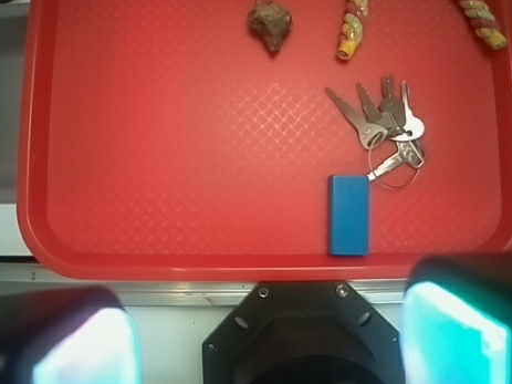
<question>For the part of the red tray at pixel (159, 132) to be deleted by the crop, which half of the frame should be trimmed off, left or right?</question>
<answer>Left.</answer>
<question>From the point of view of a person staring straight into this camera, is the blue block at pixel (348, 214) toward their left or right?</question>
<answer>Left.</answer>
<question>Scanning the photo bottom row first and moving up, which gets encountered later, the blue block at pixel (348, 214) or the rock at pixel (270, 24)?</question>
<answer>The rock.</answer>
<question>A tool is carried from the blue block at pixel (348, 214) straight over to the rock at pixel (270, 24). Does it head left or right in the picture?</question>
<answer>Left.</answer>
